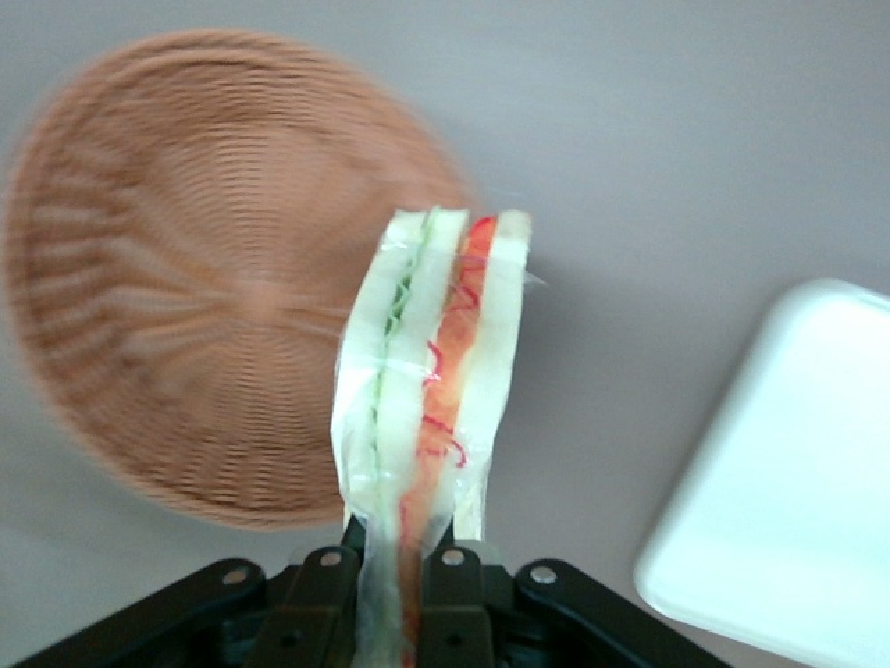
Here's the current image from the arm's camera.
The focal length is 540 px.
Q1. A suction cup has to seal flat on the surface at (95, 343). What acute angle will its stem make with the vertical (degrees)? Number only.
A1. 53

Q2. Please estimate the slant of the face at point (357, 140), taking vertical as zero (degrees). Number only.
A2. 36

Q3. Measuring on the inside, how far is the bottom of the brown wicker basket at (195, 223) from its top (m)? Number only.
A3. 0.046

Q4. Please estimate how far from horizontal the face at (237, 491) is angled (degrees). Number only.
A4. 58

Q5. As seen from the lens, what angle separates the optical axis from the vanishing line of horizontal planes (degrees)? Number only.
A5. 73

